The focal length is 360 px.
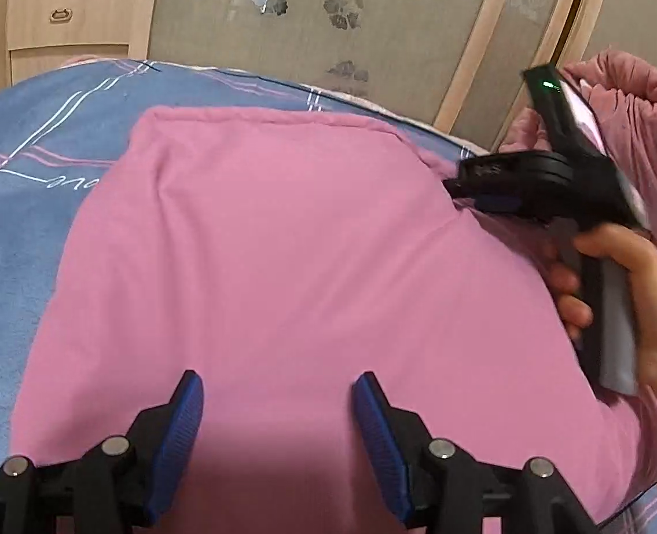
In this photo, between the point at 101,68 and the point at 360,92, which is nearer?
the point at 101,68

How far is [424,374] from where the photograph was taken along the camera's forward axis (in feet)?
0.465

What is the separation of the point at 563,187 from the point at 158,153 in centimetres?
24.2

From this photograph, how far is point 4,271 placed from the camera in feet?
0.505

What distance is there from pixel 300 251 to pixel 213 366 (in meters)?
0.069

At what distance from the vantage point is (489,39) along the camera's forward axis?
0.681 meters

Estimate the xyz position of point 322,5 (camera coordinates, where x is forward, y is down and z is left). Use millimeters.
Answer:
(634, -578, -13)

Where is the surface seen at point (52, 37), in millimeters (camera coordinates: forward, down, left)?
(566, -626, 672)

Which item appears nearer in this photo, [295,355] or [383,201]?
[295,355]

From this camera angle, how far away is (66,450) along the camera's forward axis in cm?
8.0

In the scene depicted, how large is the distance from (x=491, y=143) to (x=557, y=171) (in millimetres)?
867

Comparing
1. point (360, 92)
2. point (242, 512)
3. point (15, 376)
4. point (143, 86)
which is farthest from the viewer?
point (360, 92)

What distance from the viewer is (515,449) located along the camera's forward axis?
0.125 metres

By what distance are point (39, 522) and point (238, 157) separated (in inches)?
8.09

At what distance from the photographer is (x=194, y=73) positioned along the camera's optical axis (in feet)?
1.632

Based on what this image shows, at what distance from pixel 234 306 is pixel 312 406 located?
0.051m

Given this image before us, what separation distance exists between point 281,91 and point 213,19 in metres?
0.326

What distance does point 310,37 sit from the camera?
2.255 ft

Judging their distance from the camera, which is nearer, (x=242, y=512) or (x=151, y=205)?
(x=242, y=512)

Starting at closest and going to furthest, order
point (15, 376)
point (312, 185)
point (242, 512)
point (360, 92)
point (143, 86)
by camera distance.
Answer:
point (242, 512), point (15, 376), point (312, 185), point (143, 86), point (360, 92)

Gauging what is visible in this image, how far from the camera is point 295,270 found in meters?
0.158

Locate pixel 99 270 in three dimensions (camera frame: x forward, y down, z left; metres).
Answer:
(0.131, 0.000, 0.098)

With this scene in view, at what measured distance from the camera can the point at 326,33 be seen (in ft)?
2.239
